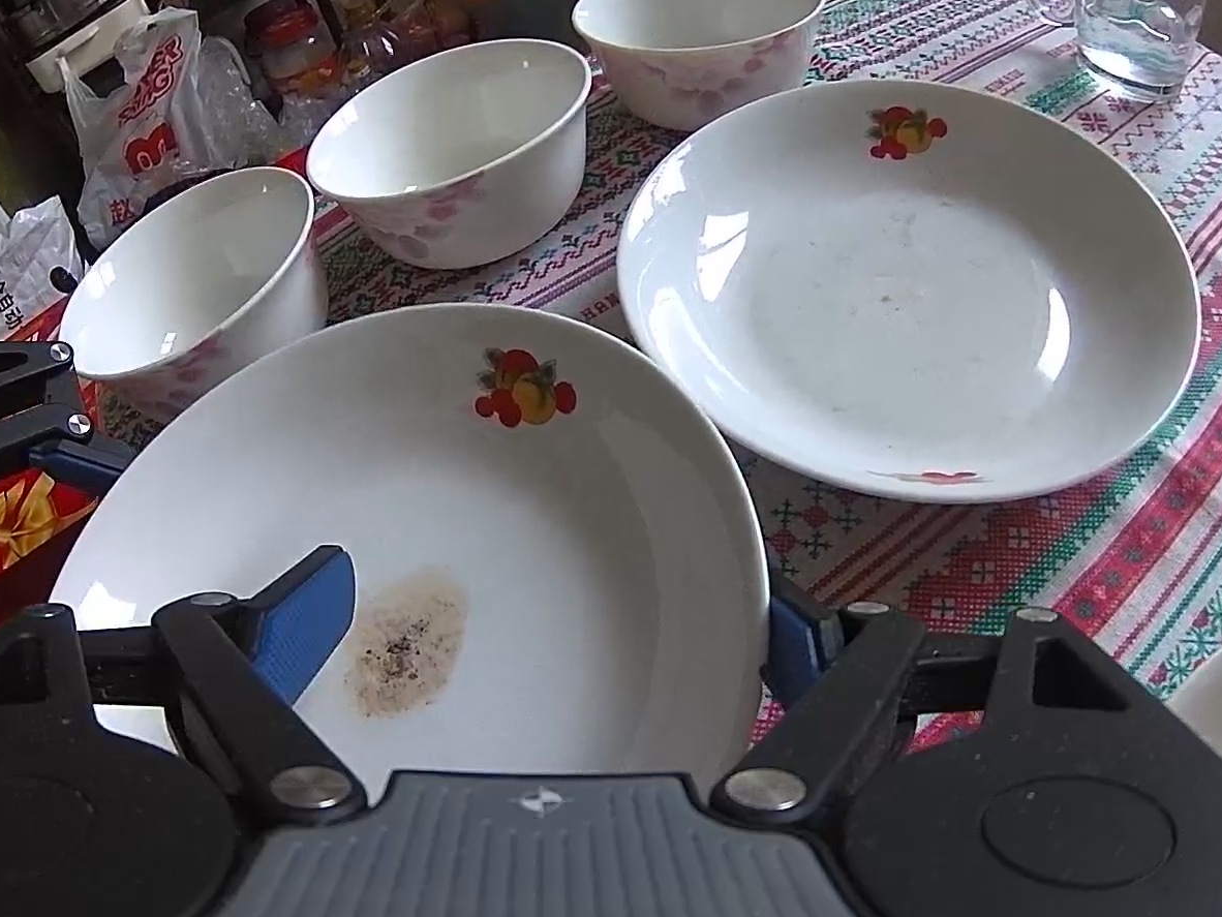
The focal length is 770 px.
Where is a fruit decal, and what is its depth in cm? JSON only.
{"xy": [523, 393], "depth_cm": 18.2}
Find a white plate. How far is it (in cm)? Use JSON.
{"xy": [580, 566], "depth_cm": 15.9}
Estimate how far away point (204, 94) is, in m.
1.103
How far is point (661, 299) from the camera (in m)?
0.227
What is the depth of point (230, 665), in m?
0.078
